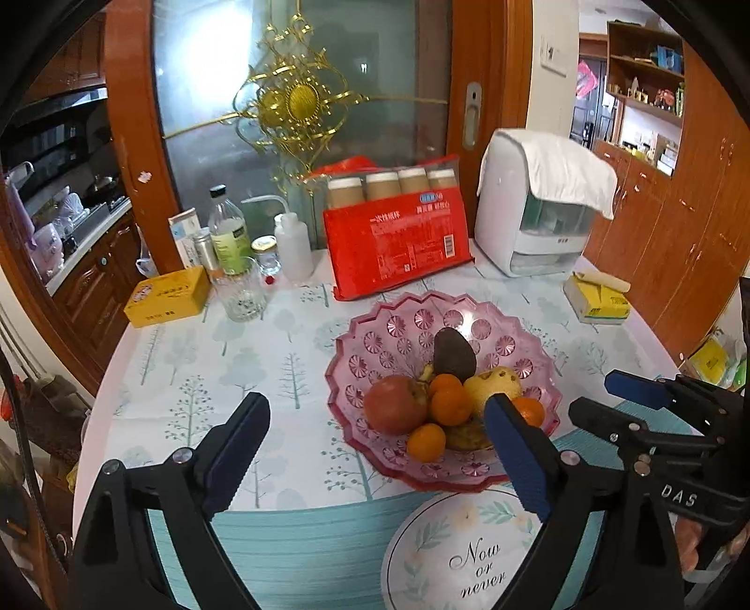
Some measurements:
Input: If you could just squeeze the red fruit near <397, 401> through an opening, would the red snack package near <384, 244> make it through that same opening?
Output: no
Input: If the camera faces along -z, as in OpenGL, which would have the smaller z coordinate, the red snack package or the red fruit near <397, 401>?
Output: the red snack package
Input: If pixels are streamed from the bottom row upward, does the red fruit near <397, 401> arrive before the red snack package?
Output: yes
Input: If a grayscale depth render shows close things white and distant things black, which would be blacker, the red fruit near <397, 401> or the red snack package?
Output: the red snack package
Input: Suppose the photo is turned upside down. Does the red snack package end up nearer the top than the red fruit near <397, 401>?
Output: no
